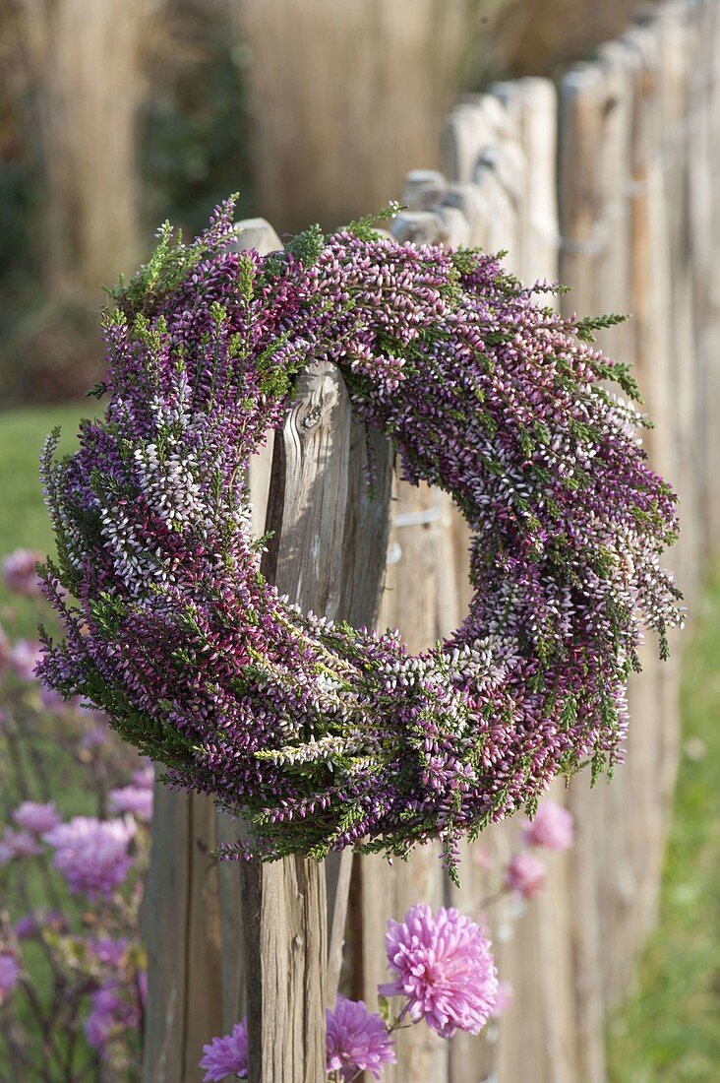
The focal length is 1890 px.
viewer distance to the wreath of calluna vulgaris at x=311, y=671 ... 32 inches
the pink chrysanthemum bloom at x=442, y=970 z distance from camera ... 34 inches
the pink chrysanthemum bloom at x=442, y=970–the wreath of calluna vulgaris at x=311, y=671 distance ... 6 inches
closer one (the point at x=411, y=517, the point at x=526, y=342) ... the point at x=526, y=342
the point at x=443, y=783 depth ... 32 inches
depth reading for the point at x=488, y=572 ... 35 inches
